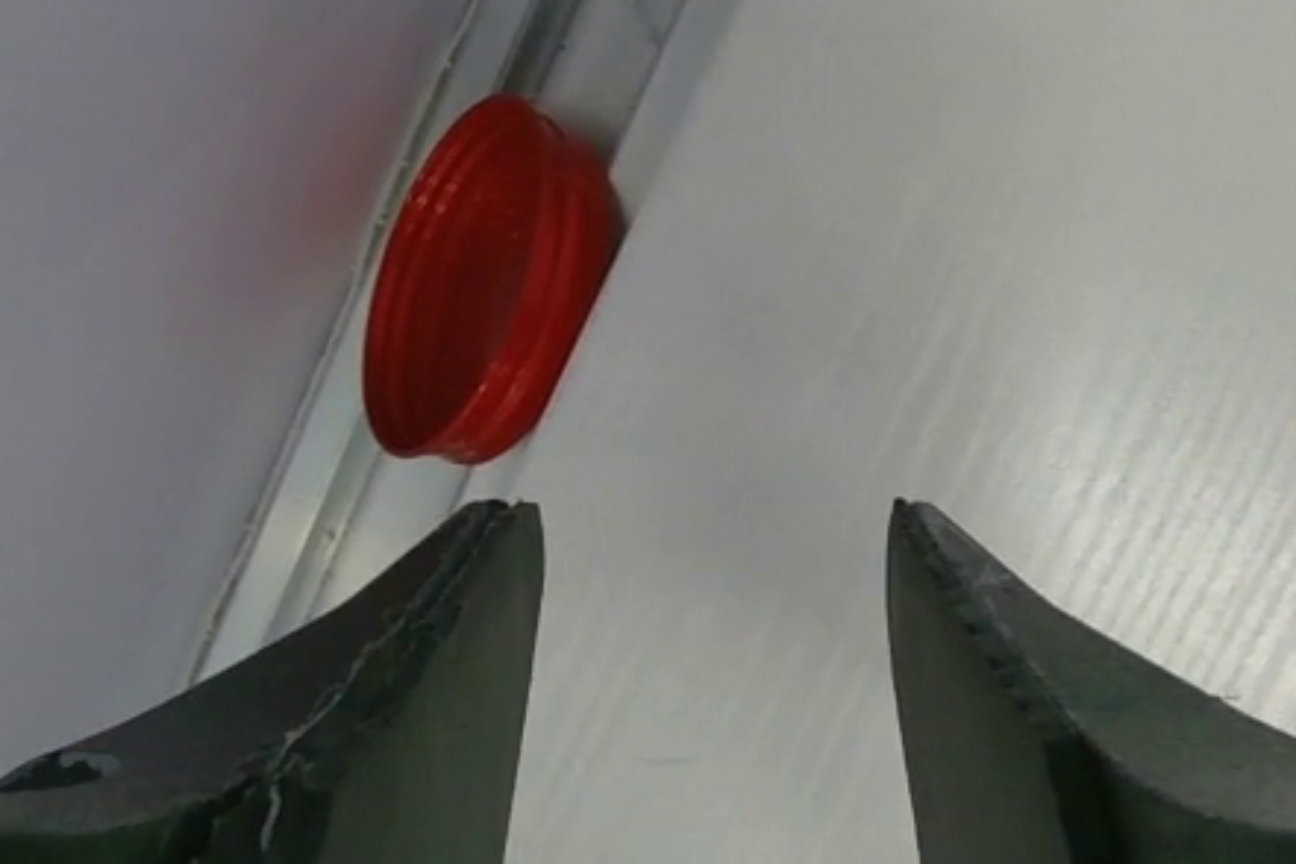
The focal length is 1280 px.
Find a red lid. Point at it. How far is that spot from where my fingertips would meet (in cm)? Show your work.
Where the fingertips would meet: pixel (709, 532), depth ≈ 14.9 cm
Red lid: pixel (501, 242), depth ≈ 21.1 cm
Ahead = object depth − fingertip depth = 21.1 − 14.9 = 6.2 cm
Right of the fingertips ≈ -3.5 cm
Down from the fingertips ≈ -4.0 cm
Straight-line distance = √(ahead² + right² + down²) = √(6.2² + (-3.5)² + (-4.0)²) = 8.2 cm
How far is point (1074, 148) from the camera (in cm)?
18.8
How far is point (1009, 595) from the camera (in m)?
0.111
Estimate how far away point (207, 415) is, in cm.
23.8
